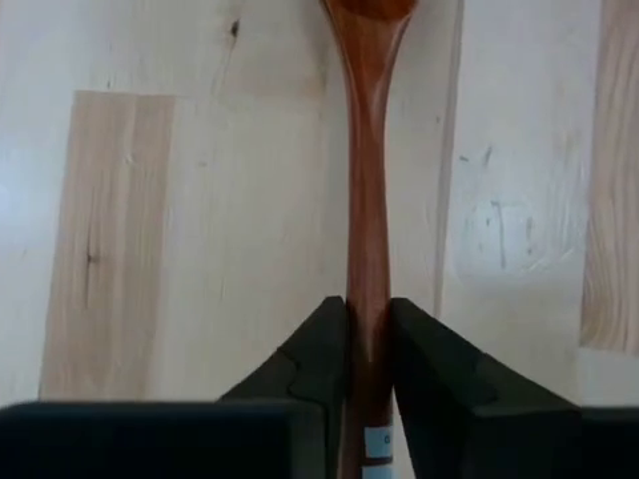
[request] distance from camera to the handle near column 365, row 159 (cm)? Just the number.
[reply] 11.1
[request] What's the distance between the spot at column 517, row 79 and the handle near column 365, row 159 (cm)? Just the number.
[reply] 6.8
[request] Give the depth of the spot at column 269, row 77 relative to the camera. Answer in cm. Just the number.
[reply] 14.8
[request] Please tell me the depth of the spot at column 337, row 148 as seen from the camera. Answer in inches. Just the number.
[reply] 5.7
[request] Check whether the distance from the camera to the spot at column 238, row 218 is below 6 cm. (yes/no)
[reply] No
